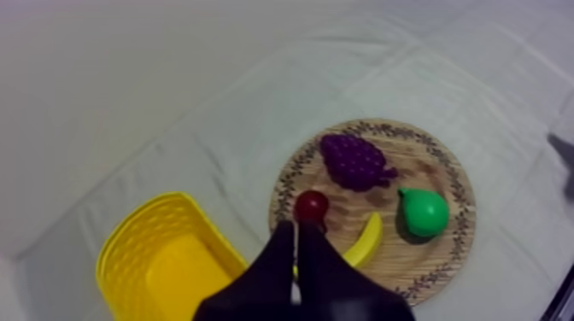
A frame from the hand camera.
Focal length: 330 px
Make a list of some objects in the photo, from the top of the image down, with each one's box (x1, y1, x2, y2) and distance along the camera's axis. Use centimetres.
1. round wooden plate: [270, 119, 476, 305], 43.7 cm
2. purple toy grapes: [319, 134, 398, 192], 49.2 cm
3. green toy fruit: [399, 188, 449, 237], 42.5 cm
4. red toy fruit: [294, 190, 329, 231], 47.4 cm
5. yellow plastic basket: [97, 193, 247, 321], 51.3 cm
6. yellow toy banana: [343, 213, 383, 268], 43.4 cm

